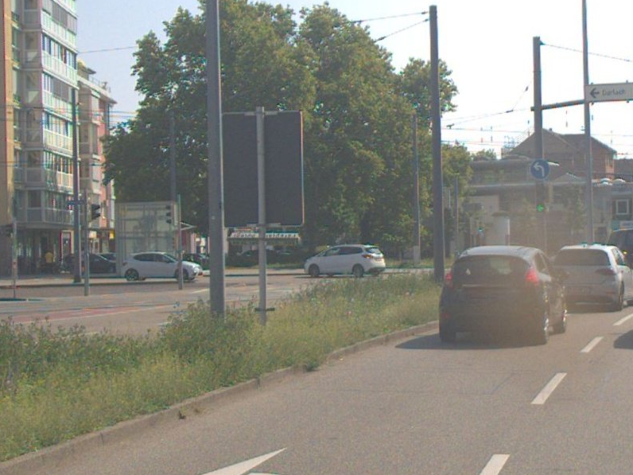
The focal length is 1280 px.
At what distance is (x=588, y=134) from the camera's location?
146ft

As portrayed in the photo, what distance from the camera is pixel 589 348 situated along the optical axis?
1817cm

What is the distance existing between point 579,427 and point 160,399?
3674mm

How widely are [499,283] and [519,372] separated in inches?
155

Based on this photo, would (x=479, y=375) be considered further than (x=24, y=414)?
Yes

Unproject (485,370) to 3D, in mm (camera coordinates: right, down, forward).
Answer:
(2016, 1514, 15237)

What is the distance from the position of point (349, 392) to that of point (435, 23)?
20371 mm

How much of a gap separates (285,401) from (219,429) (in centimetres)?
179

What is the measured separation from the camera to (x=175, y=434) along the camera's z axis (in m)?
10.6

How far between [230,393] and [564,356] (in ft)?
19.7

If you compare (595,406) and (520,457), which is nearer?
(520,457)

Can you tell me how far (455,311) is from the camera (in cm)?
1914

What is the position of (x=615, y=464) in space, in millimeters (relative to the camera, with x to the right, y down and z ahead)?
(2067, 1497, 8784)

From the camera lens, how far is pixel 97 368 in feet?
40.1

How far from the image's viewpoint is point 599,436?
10.2 m

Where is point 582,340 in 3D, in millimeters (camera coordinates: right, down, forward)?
(4121, 1529, 19695)

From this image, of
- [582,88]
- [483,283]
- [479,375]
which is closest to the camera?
[479,375]

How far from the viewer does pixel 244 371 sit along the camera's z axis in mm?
13488

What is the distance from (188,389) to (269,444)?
2.35 m

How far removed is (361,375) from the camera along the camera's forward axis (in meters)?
14.8

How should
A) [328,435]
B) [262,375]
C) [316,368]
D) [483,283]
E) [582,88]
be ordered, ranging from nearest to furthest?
[328,435] < [262,375] < [316,368] < [483,283] < [582,88]

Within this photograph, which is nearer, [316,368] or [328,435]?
[328,435]

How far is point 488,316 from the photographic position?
1901 cm
